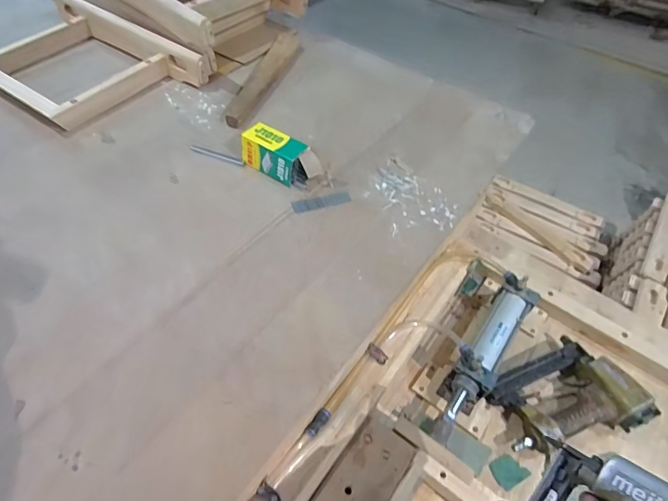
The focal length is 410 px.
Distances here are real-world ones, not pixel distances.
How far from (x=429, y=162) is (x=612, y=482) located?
598 mm

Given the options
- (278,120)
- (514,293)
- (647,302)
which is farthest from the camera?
(647,302)

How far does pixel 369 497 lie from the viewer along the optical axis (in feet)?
1.746

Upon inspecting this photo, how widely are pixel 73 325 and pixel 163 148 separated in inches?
15.15

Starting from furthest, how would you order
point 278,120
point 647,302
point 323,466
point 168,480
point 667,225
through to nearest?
1. point 667,225
2. point 647,302
3. point 278,120
4. point 323,466
5. point 168,480

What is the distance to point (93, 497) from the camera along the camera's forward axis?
42.4 cm

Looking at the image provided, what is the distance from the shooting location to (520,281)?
728mm

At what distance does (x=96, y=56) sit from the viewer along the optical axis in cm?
98.4

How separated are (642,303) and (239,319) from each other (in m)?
1.285

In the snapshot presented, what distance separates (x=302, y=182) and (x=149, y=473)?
50.8cm

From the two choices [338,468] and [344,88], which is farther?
[344,88]

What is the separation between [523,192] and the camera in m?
1.788

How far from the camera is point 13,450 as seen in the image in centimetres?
44.2

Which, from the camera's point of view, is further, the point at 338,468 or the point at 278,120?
the point at 278,120

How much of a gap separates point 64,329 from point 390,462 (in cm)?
47.6

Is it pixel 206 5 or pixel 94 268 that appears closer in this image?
pixel 94 268

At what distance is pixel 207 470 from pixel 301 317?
0.725 feet

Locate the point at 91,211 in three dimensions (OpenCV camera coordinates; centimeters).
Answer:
(-40.0, -6.4, 64.9)

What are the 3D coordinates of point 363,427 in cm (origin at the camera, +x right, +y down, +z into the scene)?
(4.0, 25.0, 58.1)

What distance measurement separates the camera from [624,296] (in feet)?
4.395

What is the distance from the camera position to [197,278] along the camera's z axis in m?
0.600

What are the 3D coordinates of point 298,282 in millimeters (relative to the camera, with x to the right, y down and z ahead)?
(-55, 48, 619)

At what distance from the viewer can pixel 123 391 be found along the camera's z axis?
49.4cm
